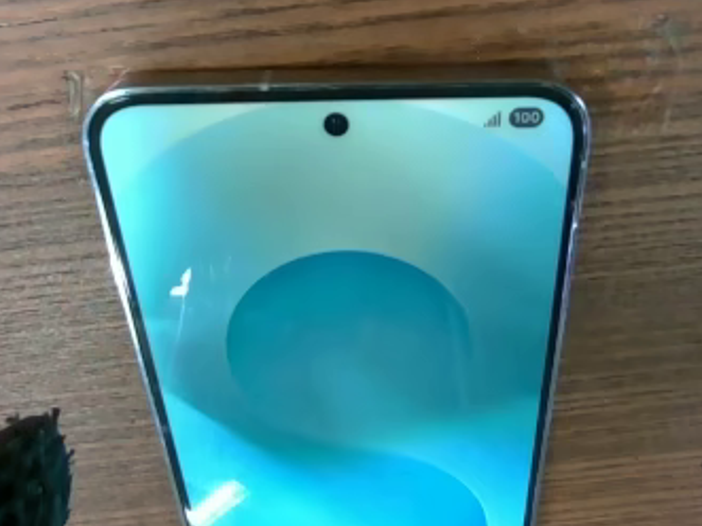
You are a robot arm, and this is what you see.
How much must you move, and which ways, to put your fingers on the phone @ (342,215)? 0.3 in left; 1.1 in up; 0.8 in forward
